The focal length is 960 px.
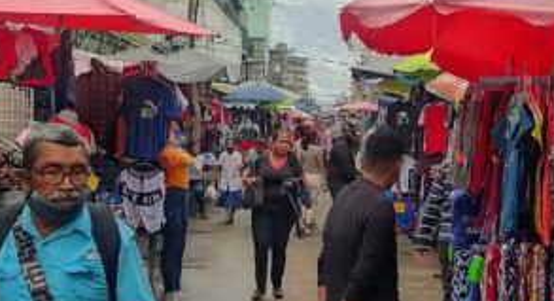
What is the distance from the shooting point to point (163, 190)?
9.40 metres

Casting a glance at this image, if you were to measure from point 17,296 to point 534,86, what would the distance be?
2.50 meters

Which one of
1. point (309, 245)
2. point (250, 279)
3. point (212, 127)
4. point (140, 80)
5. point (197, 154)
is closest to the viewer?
point (140, 80)

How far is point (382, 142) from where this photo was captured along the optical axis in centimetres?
472

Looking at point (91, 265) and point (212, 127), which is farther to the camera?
point (212, 127)

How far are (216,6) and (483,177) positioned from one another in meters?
48.4

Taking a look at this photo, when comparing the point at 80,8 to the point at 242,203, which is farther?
the point at 242,203

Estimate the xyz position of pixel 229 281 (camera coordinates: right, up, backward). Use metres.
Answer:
(-0.56, -1.56, -11.53)

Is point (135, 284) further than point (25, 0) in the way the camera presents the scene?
No

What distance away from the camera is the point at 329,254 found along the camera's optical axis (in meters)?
4.78

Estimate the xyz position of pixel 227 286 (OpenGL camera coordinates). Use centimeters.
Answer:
(-56, -157, -1111)

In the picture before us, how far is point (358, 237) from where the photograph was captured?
15.2ft

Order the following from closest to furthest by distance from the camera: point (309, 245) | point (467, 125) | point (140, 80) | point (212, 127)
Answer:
point (467, 125) → point (140, 80) → point (309, 245) → point (212, 127)

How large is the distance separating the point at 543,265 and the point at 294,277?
791cm

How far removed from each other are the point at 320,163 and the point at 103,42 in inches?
249

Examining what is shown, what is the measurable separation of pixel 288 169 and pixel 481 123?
496 cm

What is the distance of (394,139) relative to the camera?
15.5 ft

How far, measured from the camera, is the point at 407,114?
36.8 ft

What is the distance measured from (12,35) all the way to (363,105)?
86.9 feet

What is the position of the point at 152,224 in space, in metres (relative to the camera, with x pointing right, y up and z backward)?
(-1.17, -0.70, -9.20)

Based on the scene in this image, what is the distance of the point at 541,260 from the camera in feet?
13.2

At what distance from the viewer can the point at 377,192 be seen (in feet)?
15.5

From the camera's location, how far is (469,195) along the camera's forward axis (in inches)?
214
